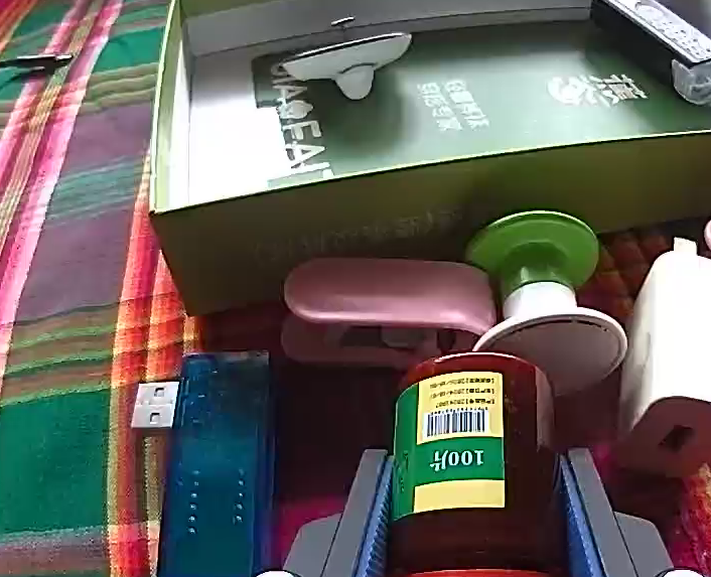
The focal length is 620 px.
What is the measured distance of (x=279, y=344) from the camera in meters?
0.154

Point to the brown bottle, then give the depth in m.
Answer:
(473, 480), 0.095 m

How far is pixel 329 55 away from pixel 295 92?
2.9cm

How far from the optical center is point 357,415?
140 mm

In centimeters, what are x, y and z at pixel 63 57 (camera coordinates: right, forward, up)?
(-14.6, 26.5, 11.0)

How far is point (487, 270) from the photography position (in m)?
0.140

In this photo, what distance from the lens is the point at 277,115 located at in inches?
8.39

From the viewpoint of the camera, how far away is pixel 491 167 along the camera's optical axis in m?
0.139

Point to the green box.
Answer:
(514, 198)

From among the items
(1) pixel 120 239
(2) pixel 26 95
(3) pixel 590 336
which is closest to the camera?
(3) pixel 590 336

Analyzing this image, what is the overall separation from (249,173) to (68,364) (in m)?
0.080

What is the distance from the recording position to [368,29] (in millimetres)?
249

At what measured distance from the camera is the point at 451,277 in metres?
0.137

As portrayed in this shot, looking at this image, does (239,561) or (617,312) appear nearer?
(239,561)

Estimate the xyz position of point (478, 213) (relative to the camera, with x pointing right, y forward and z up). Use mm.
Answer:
(30, 151, 19)

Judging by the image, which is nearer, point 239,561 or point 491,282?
point 239,561

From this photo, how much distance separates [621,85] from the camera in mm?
219

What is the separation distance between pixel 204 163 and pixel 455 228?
0.091 meters

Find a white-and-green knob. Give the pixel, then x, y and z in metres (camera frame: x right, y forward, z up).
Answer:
(544,289), at (0.041, 0.129, 0.000)

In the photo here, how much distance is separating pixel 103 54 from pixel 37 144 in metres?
0.066
